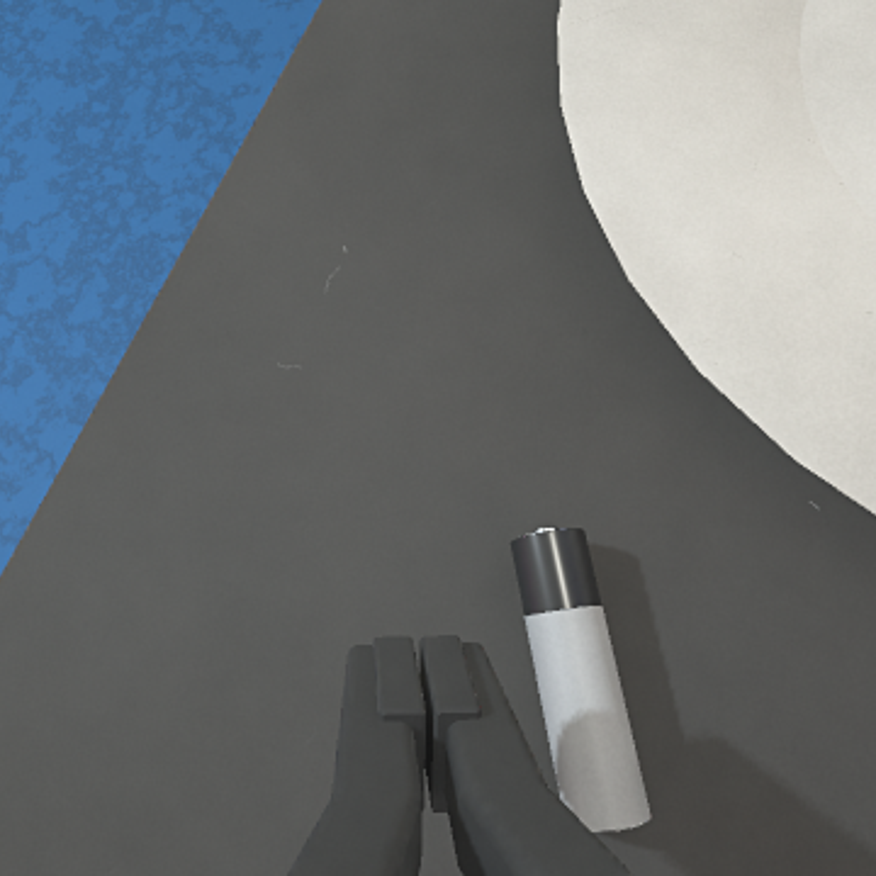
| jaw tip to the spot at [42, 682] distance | 9.2 cm. |
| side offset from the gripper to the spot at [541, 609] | 2.5 cm right. |
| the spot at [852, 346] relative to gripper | 8.6 cm right / 4.3 cm up / 4.0 cm forward. |
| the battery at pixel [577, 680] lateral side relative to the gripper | Right. |
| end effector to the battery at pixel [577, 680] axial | 1.5 cm. |
